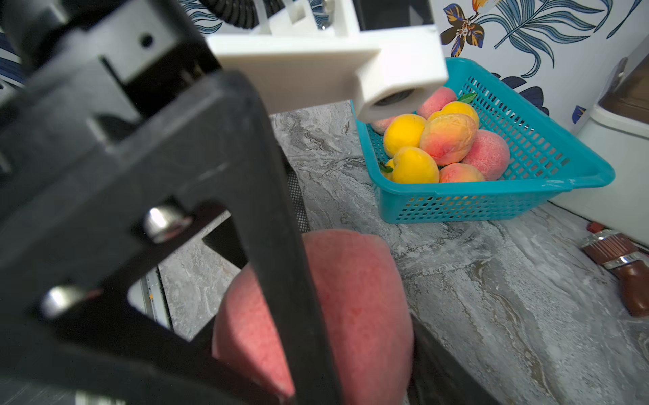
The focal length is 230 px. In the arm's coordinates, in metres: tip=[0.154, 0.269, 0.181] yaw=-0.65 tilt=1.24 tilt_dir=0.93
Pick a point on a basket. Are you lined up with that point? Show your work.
Basket: at (555, 165)
Spot straight below the gripper: (318, 389)
Offset right in the picture ≈ 0.303 m
Offset up in the picture ≈ 0.203 m
Picture right, in the arm's axes = (cos(yaw), sin(yaw)) = (cos(-0.65), sin(-0.65)) = (0.796, -0.605)
Picture up, in the arm's axes = (-sin(yaw), cos(yaw)) = (0.605, 0.796)
Move = offset right × picture right + offset up × picture up = 0.303 × (0.796, -0.605) + 0.203 × (0.605, 0.796) = (0.364, -0.022) m
Goal = tip + move = (0.154, 0.269) + (0.364, -0.022) = (0.518, 0.247) m
Length of the move = √(0.364² + (-0.022)²) = 0.365 m
Lined up (within 0.02 m)? 0.365 ≥ 0.02, so no
